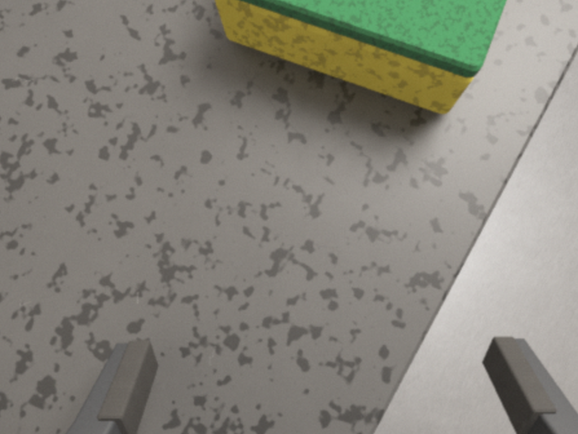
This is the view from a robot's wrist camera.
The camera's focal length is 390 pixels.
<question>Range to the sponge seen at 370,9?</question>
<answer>128 mm.</answer>
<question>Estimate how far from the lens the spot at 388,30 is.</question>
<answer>126 mm.</answer>
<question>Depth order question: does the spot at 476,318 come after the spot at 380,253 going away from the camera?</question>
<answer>Yes.</answer>
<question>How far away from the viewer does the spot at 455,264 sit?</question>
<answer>140 mm.</answer>
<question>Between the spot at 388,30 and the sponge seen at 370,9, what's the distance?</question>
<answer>9 mm.</answer>
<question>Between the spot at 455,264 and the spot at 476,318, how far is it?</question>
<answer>758 mm.</answer>
